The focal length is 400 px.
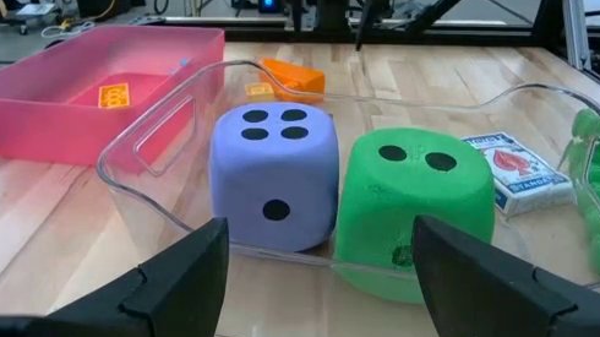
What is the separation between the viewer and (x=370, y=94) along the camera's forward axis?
0.52m

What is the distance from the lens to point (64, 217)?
12.01 inches

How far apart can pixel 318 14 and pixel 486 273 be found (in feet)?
2.20

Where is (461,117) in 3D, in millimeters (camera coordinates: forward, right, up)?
(467, 187, 60)

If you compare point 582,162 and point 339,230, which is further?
point 582,162

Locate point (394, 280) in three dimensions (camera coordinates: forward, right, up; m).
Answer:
(0.226, 0.053, -0.063)

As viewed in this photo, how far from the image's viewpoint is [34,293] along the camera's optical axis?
0.803ft

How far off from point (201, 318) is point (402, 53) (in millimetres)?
650

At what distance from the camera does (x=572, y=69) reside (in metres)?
0.60

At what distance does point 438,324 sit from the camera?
0.09 m

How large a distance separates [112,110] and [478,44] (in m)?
0.63

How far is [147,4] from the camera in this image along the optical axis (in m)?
4.89

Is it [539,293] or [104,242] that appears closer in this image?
[539,293]

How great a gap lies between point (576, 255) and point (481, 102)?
0.27 m

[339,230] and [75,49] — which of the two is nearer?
[339,230]

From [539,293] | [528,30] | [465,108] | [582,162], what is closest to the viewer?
[539,293]

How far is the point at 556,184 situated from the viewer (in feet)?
1.04

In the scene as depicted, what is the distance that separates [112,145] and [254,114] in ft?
0.33

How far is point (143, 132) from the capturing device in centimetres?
22.5

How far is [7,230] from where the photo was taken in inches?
11.50

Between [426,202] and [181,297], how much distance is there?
15.3cm

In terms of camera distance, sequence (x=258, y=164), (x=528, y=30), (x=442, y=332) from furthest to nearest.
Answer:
(x=528, y=30) > (x=258, y=164) > (x=442, y=332)

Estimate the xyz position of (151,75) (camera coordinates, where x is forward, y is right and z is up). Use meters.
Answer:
(0.565, -0.216, 0.135)
